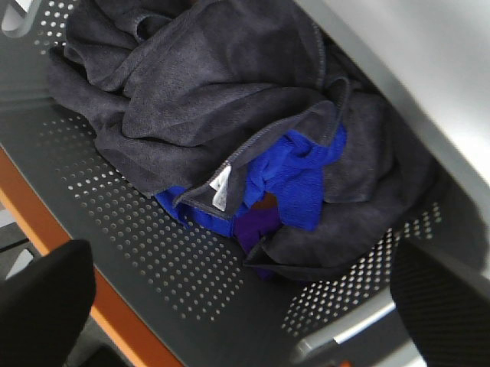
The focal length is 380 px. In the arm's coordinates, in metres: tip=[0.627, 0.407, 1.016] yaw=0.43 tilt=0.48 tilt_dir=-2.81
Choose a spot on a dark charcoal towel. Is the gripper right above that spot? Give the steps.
Dark charcoal towel: pixel (207, 99)
Going straight down, the gripper lands at: (359, 137)
Offset right in the image ≈ -0.122 m
Offset up in the image ≈ 0.022 m
Image right, in the arm's axes = (cos(yaw), sin(yaw)) = (cos(0.43), sin(0.43)) = (0.909, 0.417)
Image up, in the arm's axes = (-sin(yaw), cos(yaw)) = (-0.417, 0.909)
Move = offset right · image right + offset up · image up = -0.122 · (0.909, 0.417) + 0.022 · (-0.417, 0.909) = (-0.120, -0.031) m
Goal = tip + move = (0.627, 0.407) + (-0.120, -0.031) = (0.507, 0.376) m
Distance to move = √((-0.120)² + (-0.031)²) = 0.124 m
Lined up (within 0.02 m)? 0.124 ≥ 0.02, so no
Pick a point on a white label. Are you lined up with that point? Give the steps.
White label: pixel (220, 188)
Going straight down, the gripper lands at: (359, 137)
Offset right in the image ≈ -0.097 m
Offset up in the image ≈ -0.046 m
Image right, in the arm's axes = (cos(yaw), sin(yaw)) = (cos(0.43), sin(0.43)) = (0.909, 0.417)
Image up, in the arm's axes = (-sin(yaw), cos(yaw)) = (-0.417, 0.909)
Move = offset right · image right + offset up · image up = -0.097 · (0.909, 0.417) + (-0.046) · (-0.417, 0.909) = (-0.069, -0.082) m
Goal = tip + move = (0.627, 0.407) + (-0.069, -0.082) = (0.558, 0.325) m
Distance to move = √((-0.069)² + (-0.082)²) = 0.107 m
Lined up (within 0.02 m)? 0.107 ≥ 0.02, so no
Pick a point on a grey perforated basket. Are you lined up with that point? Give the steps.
Grey perforated basket: pixel (138, 245)
Going straight down, the gripper lands at: (359, 137)
Offset right in the image ≈ -0.180 m
Offset up in the image ≈ -0.116 m
Image right, in the arm's axes = (cos(yaw), sin(yaw)) = (cos(0.43), sin(0.43)) = (0.909, 0.417)
Image up, in the arm's axes = (-sin(yaw), cos(yaw)) = (-0.417, 0.909)
Move = offset right · image right + offset up · image up = -0.180 · (0.909, 0.417) + (-0.116) · (-0.417, 0.909) = (-0.115, -0.181) m
Goal = tip + move = (0.627, 0.407) + (-0.115, -0.181) = (0.512, 0.226) m
Distance to move = √((-0.115)² + (-0.181)²) = 0.214 m
Lined up (within 0.02 m)? 0.214 ≥ 0.02, so no
